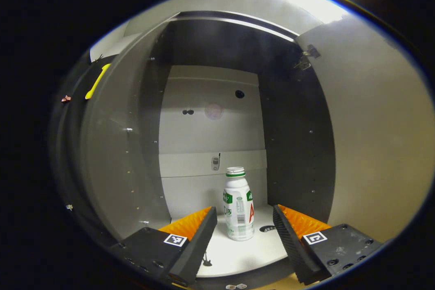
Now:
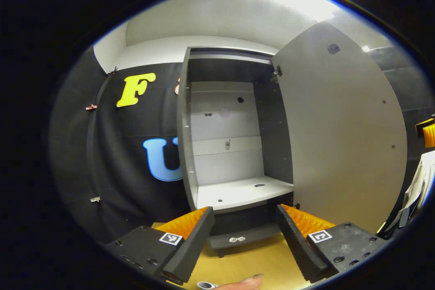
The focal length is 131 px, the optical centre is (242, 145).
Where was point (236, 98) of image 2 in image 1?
[233, 92]
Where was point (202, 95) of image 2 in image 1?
[183, 82]
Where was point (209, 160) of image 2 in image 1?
[185, 187]
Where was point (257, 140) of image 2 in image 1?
[261, 155]
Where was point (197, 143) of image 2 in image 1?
[167, 157]
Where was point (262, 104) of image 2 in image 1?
[273, 101]
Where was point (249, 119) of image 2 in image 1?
[250, 124]
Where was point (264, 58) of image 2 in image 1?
[286, 35]
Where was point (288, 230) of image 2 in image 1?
on the gripper
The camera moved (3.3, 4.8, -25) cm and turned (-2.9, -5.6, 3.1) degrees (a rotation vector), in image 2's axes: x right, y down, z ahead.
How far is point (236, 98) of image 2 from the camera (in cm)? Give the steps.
In image 1: (233, 92)
Lens distortion: too large to triangulate
Depth by eye: about 70.4 cm
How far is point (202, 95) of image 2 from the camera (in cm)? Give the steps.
In image 1: (183, 82)
Lens distortion: too large to triangulate
Depth by eye: about 64.4 cm
